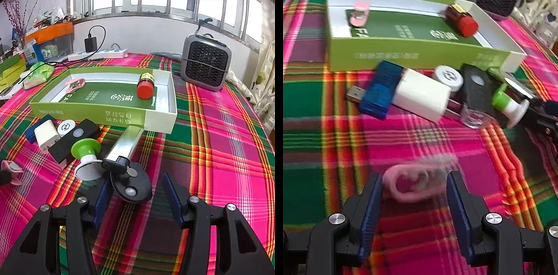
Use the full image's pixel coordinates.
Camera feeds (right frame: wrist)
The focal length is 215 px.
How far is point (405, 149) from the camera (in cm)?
15.1
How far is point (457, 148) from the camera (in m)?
0.165
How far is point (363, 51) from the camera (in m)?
0.168
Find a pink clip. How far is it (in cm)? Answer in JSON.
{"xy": [416, 182], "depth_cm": 13.7}
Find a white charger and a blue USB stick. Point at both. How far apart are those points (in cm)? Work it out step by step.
White charger: pixel (421, 94), depth: about 16.3 cm
Blue USB stick: pixel (378, 91), depth: about 15.7 cm
Gap across the image: about 3.2 cm
Depth gap = 16.3 - 15.7 = 0.6 cm
Total distance = sqrt(gap across the image^2 + depth gap^2) = sqrt(3.2^2 + 0.6^2) = 3.3 cm
